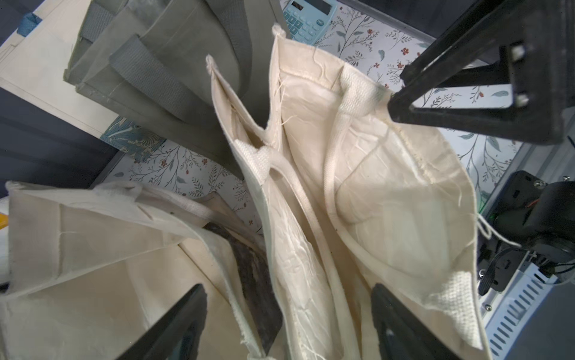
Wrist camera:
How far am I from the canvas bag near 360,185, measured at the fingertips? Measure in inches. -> 6.9in
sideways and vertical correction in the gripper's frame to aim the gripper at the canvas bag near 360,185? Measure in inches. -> right by 3.4in / down by 1.1in
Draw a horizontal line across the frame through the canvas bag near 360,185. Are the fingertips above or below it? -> below
